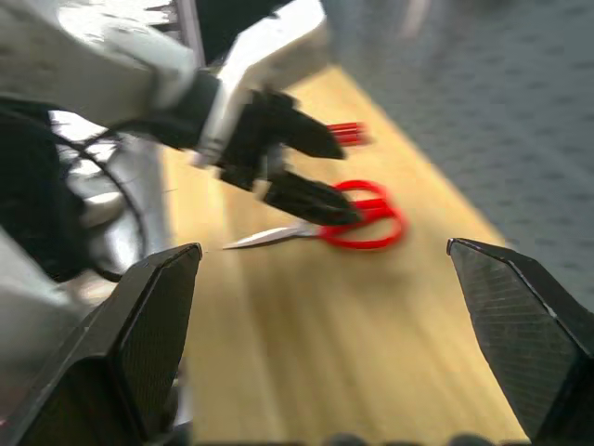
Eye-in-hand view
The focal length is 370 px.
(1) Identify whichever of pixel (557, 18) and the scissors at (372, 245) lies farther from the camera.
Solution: scissors at (372, 245)
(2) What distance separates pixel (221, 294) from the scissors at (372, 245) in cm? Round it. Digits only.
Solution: 13
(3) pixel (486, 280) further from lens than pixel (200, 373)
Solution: no
